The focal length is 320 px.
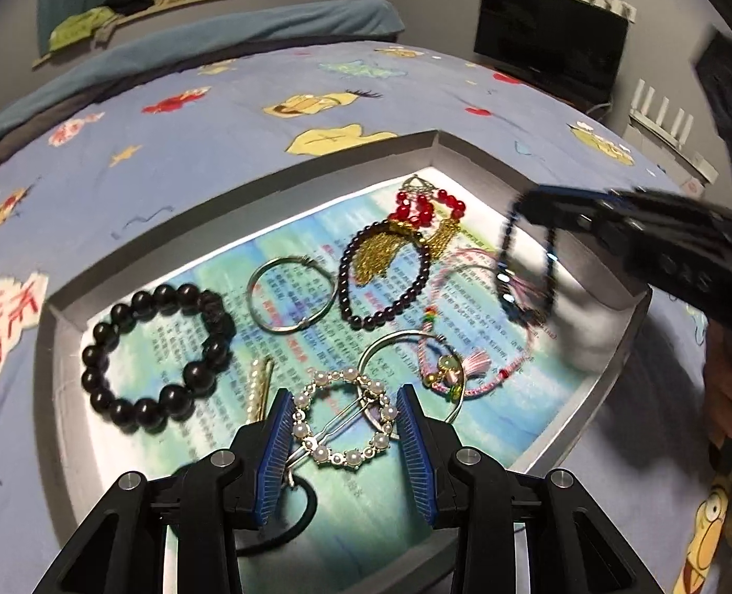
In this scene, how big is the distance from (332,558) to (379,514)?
2.4 centimetres

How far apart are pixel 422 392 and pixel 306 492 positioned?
0.206 feet

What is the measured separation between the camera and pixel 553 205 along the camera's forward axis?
133 mm

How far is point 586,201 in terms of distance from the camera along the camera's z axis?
0.117m

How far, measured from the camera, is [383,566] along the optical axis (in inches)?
3.30

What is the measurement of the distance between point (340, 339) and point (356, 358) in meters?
0.012

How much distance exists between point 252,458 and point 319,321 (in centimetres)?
8.4

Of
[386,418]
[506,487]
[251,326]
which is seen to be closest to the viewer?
[506,487]

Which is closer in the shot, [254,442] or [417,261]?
[254,442]

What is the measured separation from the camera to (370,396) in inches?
4.98

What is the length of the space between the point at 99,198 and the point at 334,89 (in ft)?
1.119

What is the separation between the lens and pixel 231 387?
0.417 feet

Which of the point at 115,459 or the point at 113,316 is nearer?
the point at 115,459

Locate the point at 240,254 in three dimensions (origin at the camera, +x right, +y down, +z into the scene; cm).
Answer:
(-7.2, -2.5, 17.5)

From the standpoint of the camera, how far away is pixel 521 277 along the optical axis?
6.91 inches

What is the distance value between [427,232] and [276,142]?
179 mm

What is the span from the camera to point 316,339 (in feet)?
0.476

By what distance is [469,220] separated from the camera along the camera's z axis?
8.09 inches

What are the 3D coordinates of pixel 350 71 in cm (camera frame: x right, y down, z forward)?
(-2.2, -41.1, 48.1)

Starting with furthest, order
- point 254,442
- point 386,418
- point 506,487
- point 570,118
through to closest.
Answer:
point 570,118 → point 386,418 → point 254,442 → point 506,487

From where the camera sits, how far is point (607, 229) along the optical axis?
0.101 meters

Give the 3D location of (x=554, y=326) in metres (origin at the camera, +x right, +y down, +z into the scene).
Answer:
(0.104, 0.014, 0.155)
